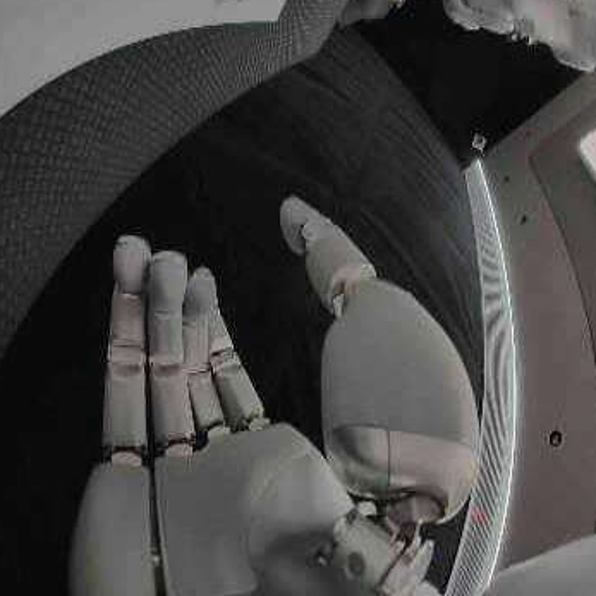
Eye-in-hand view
How far apart, point to point, are point (141, 98) and point (91, 134)? Give it in millimeters. A rough figure will do. Write numbers in words.
Answer:
Fifty-six millimetres
Quick one: how much further out is point (141, 98) than point (91, 134)? Give it in millimeters. A rough figure will do. Write numbers in words.
Answer:
Twenty-eight millimetres
Given 100 millimetres, is point (186, 47) nearer the camera than that?
Answer:
No
Which is nearer to the camera, would you say: point (91, 205) or point (100, 121)?
Answer:
Point (100, 121)
Let me know whether point (200, 42) is farther from the camera than 100 millimetres.
Answer:
Yes
How far is point (114, 115) from where the picture was taken? Give it in millimeters. A rough figure will do. Write numbers in words.
Answer:
One hundred thirty-four millimetres
